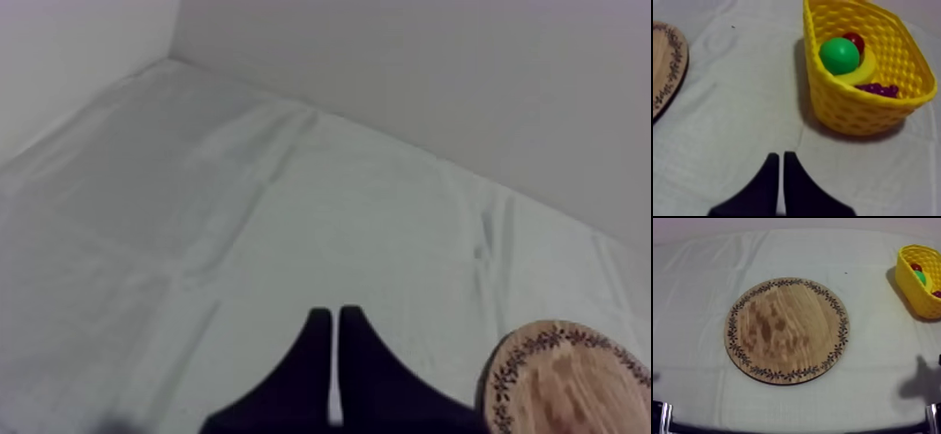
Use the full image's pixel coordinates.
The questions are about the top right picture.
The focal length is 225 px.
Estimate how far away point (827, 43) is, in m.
0.34
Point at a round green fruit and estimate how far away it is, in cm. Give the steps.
Pixel: (840, 55)
Opposite edges: (832, 38), (847, 73)
Size in pixels = sqrt((847 - 832)**2 + (73 - 38)**2) = 38 px
Actual size ~ 5.9 cm
Depth = focal length * actual size / size in pixels = 225 * 5.9 / 38 = 34.9 cm
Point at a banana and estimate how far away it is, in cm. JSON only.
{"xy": [864, 69], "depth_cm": 34.6}
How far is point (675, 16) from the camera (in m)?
0.42
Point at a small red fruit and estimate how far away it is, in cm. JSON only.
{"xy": [854, 41], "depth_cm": 36.9}
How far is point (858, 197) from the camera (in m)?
0.26
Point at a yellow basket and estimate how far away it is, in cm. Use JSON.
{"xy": [850, 109], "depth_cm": 24.2}
